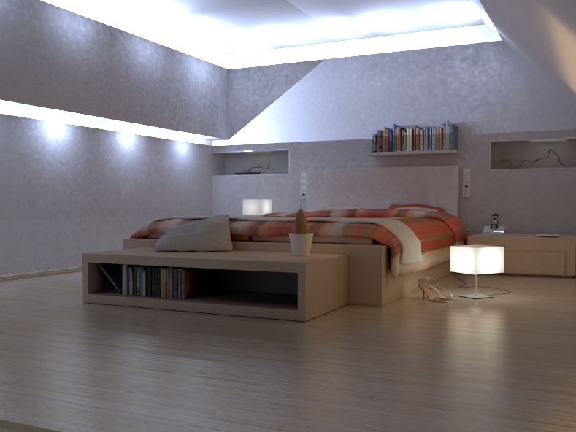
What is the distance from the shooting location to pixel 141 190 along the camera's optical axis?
21.6ft

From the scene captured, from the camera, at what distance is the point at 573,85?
4819mm

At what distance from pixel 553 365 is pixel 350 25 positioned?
4755 mm

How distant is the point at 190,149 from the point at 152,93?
1121mm

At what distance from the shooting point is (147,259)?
3.74m

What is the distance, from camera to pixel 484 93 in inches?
255

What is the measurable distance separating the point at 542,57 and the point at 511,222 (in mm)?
1964

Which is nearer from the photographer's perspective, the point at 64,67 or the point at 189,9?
the point at 64,67

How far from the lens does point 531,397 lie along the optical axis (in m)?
2.02

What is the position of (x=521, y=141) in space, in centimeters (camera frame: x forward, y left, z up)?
(653, -234, 75)

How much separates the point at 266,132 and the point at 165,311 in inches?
165

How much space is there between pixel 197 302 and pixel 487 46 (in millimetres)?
4344

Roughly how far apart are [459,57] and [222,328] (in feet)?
14.8

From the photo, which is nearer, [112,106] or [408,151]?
[112,106]

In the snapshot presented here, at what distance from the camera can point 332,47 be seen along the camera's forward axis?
23.5 ft

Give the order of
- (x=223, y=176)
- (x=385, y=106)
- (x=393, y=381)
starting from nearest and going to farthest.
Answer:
(x=393, y=381), (x=385, y=106), (x=223, y=176)

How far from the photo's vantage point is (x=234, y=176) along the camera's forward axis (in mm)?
7710

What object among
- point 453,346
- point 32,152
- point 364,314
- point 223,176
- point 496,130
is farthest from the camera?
point 223,176

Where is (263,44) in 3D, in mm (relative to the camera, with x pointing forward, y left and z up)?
(7261, 269, 1905)

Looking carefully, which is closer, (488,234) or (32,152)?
(32,152)

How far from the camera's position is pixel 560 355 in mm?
2583

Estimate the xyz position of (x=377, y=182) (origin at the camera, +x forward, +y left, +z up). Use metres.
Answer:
(6.85, -0.94, 0.35)

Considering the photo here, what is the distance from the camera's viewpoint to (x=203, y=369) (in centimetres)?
236
